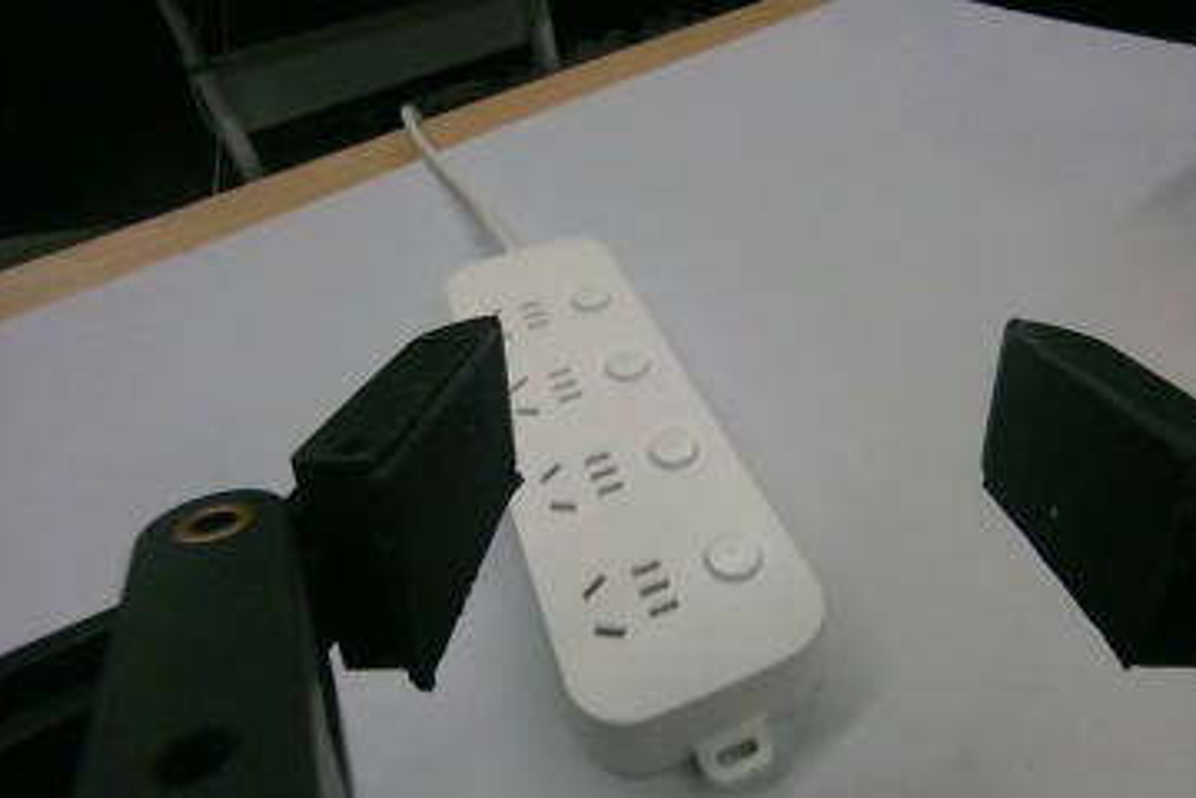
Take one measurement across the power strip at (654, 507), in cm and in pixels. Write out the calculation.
True span ≈ 6.5 cm
Opposite edges: (526, 547), (748, 479)
Span in the image = √((748 - 526)² + (547 - 479)²) = 232 px
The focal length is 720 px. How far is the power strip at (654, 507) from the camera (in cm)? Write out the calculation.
Distance from the camera = focal length · true span / span in the image = 720 · 6.5 / 232 = 20.2 cm
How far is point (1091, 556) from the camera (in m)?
0.09
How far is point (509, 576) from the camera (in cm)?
22.5
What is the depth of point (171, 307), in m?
0.34
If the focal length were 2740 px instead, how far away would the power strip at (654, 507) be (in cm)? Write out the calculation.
Distance from the camera = focal length · true span / span in the image = 2740 · 6.5 / 232 = 76.8 cm
